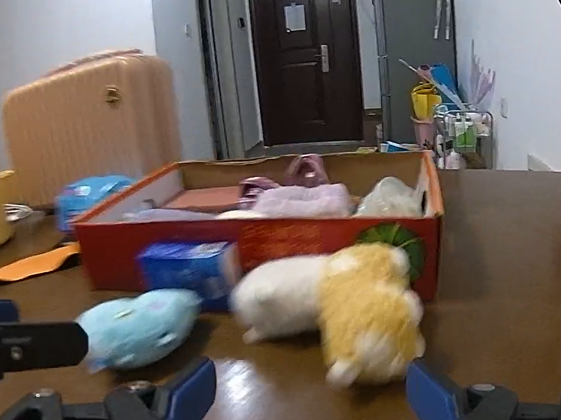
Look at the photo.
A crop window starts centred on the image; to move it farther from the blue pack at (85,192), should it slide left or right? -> Right
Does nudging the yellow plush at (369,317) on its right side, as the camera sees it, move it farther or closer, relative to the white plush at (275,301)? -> Closer
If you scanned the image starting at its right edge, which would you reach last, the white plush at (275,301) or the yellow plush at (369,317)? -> The white plush
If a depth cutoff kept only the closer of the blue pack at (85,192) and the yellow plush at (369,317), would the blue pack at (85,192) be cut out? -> Yes
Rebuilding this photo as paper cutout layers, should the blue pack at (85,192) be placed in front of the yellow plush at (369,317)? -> No
